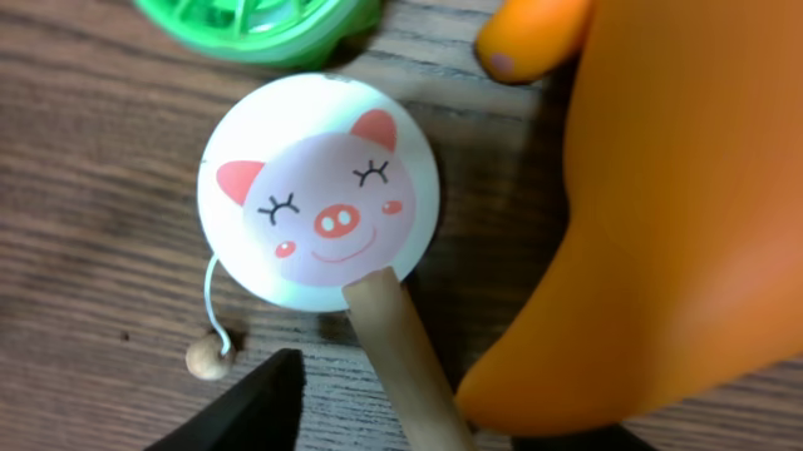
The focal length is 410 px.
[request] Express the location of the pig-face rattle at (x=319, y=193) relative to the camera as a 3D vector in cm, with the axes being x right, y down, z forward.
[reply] (-1.6, -0.6, 8.1)
